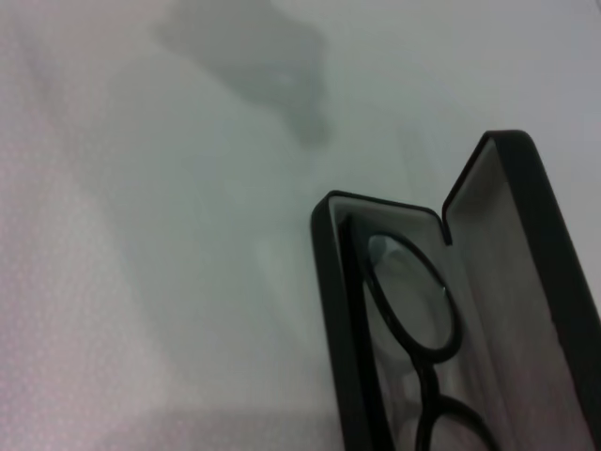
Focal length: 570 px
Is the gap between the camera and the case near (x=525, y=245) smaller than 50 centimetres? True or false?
True
